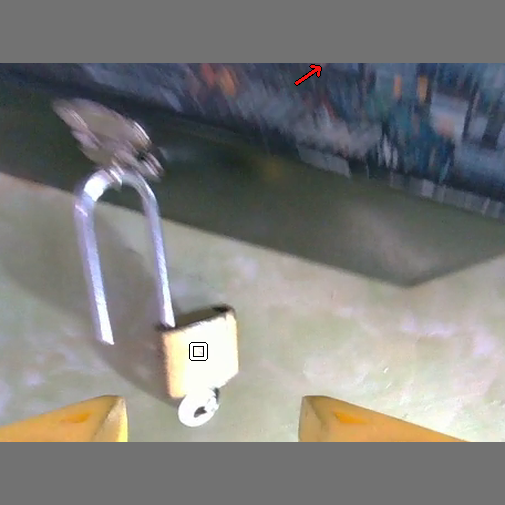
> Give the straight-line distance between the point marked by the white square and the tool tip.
0.056 meters
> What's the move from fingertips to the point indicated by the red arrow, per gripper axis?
0.025 meters right, then 0.061 meters up, then 0.043 meters forward
